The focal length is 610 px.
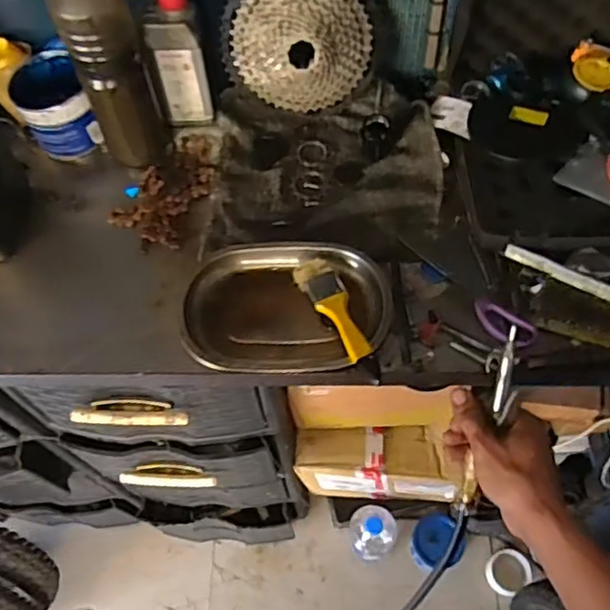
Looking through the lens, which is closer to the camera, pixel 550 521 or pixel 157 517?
pixel 550 521

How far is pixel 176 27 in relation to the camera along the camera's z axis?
0.682 m

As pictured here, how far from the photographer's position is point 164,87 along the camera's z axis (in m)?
0.748

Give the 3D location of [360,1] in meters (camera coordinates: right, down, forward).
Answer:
(0.064, -0.349, 0.705)

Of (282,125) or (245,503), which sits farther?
(245,503)

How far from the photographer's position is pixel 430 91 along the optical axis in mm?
791

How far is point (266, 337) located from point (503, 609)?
36.96 inches

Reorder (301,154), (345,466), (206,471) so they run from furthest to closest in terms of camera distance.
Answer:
(345,466), (206,471), (301,154)

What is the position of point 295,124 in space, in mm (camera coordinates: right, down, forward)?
(-13, -236, 799)

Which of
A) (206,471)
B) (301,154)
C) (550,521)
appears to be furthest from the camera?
(206,471)

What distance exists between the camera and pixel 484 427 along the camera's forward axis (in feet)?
1.768

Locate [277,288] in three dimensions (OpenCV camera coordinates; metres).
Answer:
(-0.030, -0.019, 0.689)

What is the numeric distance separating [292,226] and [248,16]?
0.247 meters

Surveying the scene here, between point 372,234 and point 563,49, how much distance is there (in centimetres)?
32.8

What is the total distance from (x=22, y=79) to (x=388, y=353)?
0.553m

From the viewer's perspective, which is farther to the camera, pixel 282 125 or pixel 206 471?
pixel 206 471

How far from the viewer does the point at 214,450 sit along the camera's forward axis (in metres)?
0.859

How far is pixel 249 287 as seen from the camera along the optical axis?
2.265 ft

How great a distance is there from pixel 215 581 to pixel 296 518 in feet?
0.707

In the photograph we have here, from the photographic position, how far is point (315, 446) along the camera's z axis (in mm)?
1010

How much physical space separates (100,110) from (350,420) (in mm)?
600

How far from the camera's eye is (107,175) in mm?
786

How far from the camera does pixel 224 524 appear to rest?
1201 millimetres
